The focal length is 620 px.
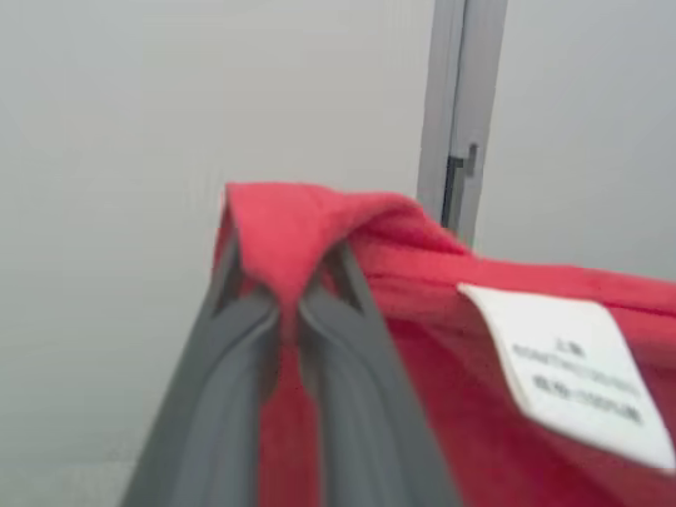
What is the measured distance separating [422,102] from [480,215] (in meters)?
0.14

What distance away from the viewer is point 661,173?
0.66m

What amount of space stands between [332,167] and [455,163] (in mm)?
131

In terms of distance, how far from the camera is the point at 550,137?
2.064ft

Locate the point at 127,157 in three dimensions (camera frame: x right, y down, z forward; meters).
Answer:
(-0.197, -0.090, 0.560)

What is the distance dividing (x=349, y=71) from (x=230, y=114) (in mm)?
119

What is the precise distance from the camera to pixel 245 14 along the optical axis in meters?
0.53

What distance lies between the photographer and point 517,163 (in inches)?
25.01

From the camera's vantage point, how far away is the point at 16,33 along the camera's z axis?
1.641 feet

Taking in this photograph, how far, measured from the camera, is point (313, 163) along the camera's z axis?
59.4 cm

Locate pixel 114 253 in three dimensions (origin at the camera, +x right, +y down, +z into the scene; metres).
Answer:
(-0.218, 0.000, 0.594)

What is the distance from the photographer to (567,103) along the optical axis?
61.7cm

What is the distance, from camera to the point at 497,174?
2.088 ft

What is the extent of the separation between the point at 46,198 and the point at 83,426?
10.04 inches

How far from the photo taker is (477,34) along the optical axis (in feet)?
1.89

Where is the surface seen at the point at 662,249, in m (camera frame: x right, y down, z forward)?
(0.359, -0.005, 0.700)

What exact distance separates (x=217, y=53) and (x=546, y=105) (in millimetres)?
330
